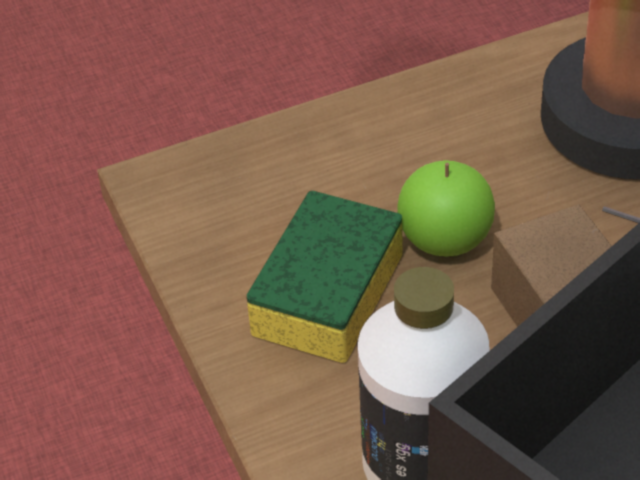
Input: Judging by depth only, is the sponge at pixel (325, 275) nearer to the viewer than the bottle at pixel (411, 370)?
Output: no
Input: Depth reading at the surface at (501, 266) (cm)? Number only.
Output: 91.3
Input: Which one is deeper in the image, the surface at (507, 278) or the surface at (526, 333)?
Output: surface at (507, 278)
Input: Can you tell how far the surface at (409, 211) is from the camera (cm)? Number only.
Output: 93.5
